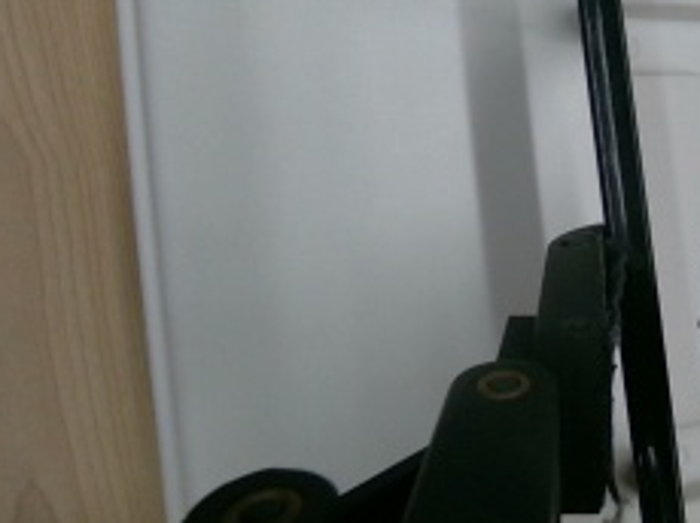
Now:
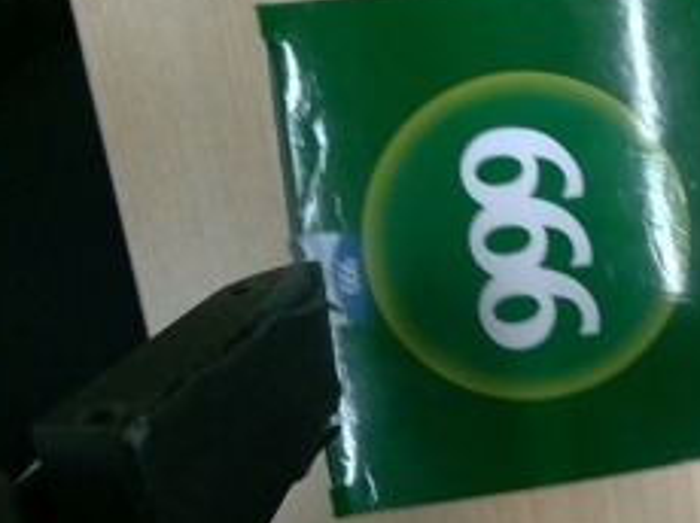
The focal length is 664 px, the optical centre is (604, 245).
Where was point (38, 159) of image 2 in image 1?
out of view
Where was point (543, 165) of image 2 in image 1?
out of view
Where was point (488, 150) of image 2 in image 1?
out of view
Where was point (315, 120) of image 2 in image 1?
out of view
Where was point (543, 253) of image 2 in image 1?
out of view
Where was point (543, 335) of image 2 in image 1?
out of view
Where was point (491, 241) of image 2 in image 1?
out of view
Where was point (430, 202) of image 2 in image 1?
out of view
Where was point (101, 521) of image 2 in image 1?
on the gripper
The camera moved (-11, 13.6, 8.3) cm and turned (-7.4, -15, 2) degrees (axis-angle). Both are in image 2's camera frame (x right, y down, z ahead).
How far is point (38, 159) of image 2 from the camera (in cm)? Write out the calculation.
Same point in image 1: out of view, so can't triangulate
Depth ≈ 26.5 cm
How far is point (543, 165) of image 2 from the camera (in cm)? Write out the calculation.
Same point in image 1: out of view, so can't triangulate
Depth ≈ 10.9 cm
